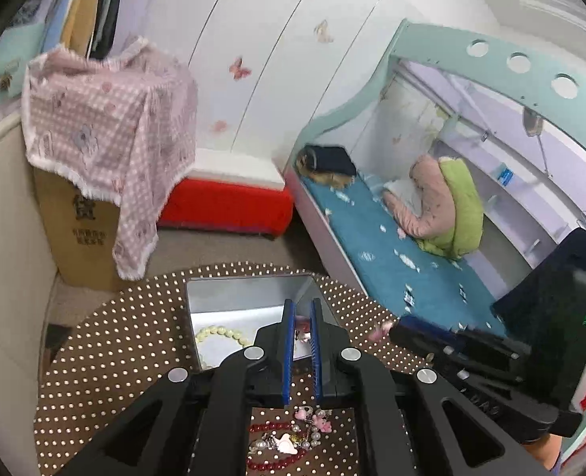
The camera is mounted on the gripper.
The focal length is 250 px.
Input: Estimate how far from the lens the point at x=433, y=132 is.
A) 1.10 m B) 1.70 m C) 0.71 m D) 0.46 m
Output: B)
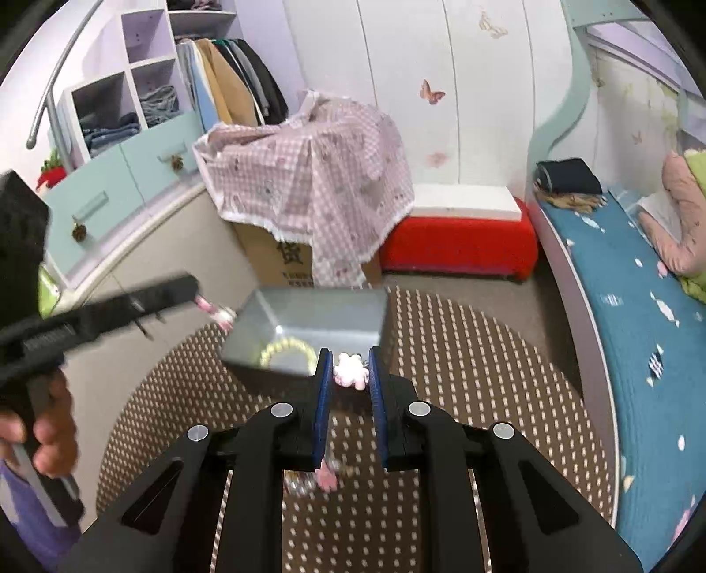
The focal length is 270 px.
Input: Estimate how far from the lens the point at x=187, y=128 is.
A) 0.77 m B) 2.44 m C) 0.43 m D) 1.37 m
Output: A)
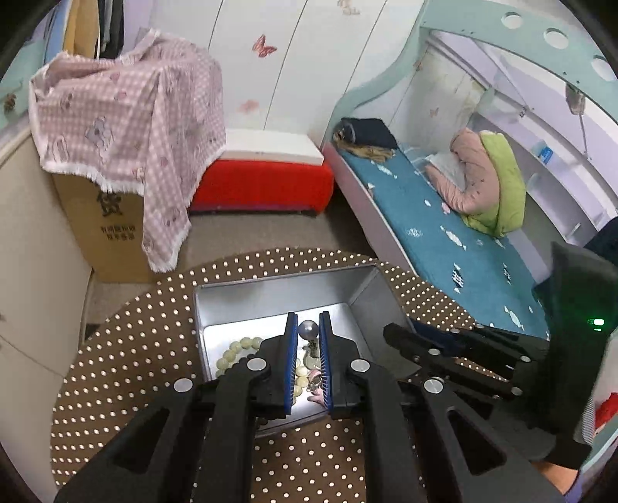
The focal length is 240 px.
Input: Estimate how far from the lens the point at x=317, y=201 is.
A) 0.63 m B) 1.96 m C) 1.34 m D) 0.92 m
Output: C)
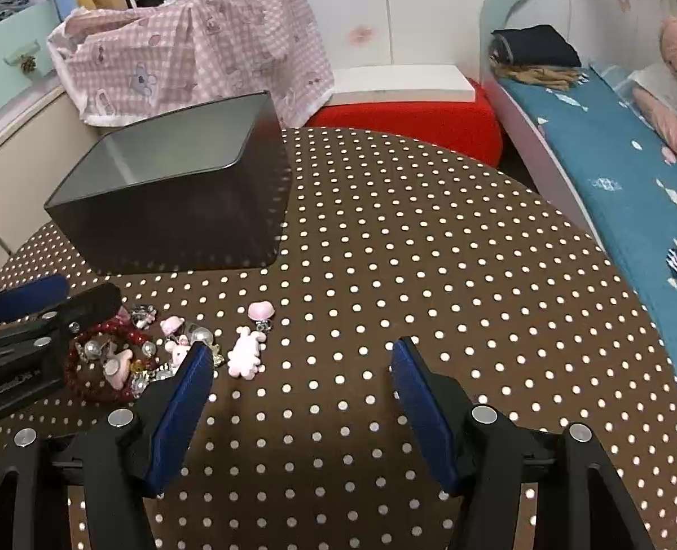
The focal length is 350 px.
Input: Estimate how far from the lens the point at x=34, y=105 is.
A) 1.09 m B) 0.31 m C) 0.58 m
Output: C)
